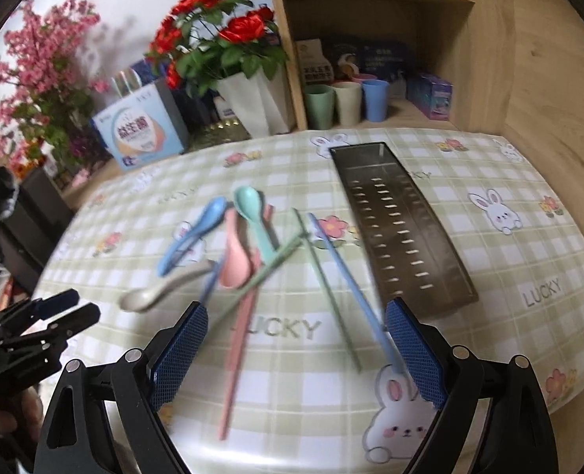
So how far away from us is pixel (204,364) in this picture in cm? Digits only.
21.5

how far away is pixel (147,102) from the camera in this shot
Measure in cm. Digits only.
50.8

How far is pixel (147,102) from pixel (331,266) in cm? Digits only.
64.3

